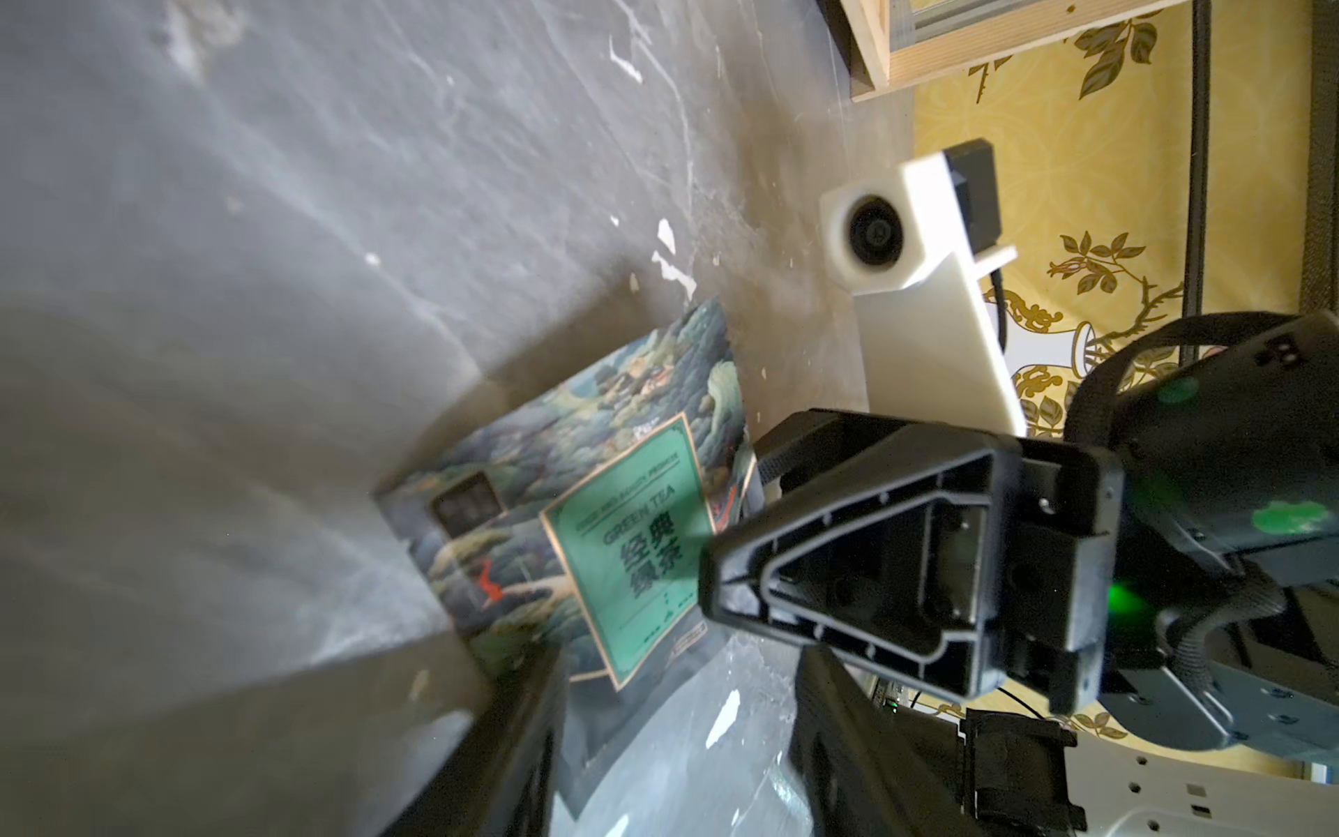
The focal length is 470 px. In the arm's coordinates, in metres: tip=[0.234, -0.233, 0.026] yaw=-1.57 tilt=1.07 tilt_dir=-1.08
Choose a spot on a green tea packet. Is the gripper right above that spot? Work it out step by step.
Green tea packet: pixel (624, 552)
Spot straight below the gripper: (593, 640)
Gap right in the picture ≈ 0.008 m
Gap up in the picture ≈ 0.018 m
Picture right, in the arm's axes = (cos(yaw), sin(yaw)) = (cos(-1.57), sin(-1.57)) = (0.001, -1.000)
Picture up, in the arm's axes = (-sin(yaw), cos(yaw)) = (1.000, 0.001)
Move = gap right × picture right + gap up × picture up = 0.008 × (0.001, -1.000) + 0.018 × (1.000, 0.001) = (0.018, -0.008) m
Target = tip + move = (0.234, -0.233) + (0.018, -0.008) = (0.252, -0.241) m
Distance to move = √(0.018² + (-0.008)²) = 0.01970 m
Lined up (within 0.02 m)? 0.01970 < 0.02, so yes
